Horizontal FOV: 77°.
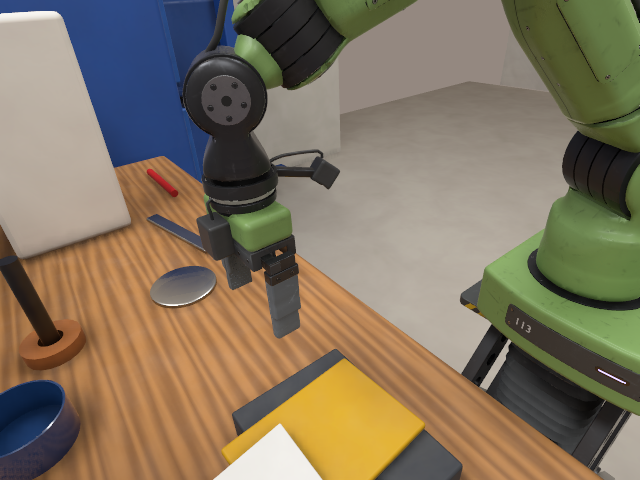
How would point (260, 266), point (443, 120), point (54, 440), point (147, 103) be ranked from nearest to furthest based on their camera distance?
point (260, 266), point (54, 440), point (147, 103), point (443, 120)

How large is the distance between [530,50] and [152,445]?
0.620 metres

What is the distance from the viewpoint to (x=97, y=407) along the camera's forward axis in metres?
0.571

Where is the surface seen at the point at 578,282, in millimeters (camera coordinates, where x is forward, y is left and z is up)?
(497, -320, -53)

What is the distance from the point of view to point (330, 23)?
11.90 inches

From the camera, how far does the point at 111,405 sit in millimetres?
572

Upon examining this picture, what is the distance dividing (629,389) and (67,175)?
1.051 metres

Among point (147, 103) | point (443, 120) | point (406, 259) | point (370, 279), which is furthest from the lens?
point (443, 120)

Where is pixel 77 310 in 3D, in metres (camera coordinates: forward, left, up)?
(0.755, 0.455, -0.132)

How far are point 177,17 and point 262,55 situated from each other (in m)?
2.330

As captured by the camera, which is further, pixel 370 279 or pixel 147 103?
pixel 370 279

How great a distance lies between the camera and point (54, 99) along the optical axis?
82.2 centimetres

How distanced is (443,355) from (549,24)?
1.530 metres

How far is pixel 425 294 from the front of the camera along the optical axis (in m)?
2.014

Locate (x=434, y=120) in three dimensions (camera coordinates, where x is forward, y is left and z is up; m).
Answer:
(4.587, -1.306, 1.363)

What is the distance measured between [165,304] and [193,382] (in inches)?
7.84

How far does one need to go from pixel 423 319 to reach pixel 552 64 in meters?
1.611

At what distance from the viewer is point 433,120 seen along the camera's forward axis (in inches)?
180.66

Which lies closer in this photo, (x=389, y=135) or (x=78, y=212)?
(x=78, y=212)

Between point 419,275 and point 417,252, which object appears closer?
point 419,275

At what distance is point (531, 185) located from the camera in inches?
118.72

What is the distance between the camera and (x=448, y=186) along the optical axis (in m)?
3.074

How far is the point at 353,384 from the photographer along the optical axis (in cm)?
51.6
